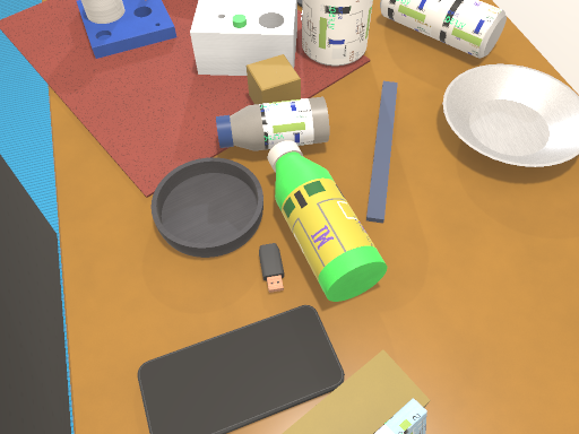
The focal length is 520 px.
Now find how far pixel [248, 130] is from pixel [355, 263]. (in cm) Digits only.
17.2
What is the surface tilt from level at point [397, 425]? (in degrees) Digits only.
14
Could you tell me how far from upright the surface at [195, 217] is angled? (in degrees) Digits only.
90
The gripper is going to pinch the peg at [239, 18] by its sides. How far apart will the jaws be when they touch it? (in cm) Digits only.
1.4
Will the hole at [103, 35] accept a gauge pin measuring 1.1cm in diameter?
Yes
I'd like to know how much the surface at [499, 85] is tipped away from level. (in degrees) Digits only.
38
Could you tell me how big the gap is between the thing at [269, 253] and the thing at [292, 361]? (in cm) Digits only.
1.9
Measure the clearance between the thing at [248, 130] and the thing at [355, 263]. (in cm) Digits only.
1.2
